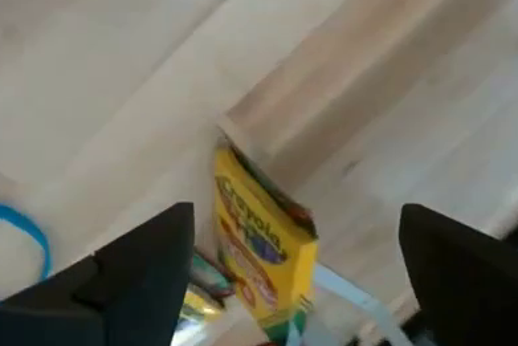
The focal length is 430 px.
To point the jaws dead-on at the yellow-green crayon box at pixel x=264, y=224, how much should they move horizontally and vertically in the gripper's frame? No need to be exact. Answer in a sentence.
The sideways and vertical offset from the gripper's axis to the yellow-green crayon box is 1 cm to the left and 5 cm down.
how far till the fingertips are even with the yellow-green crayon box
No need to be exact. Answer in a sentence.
The forward offset of the yellow-green crayon box from the gripper's fingertips along the approach axis is 8 cm.
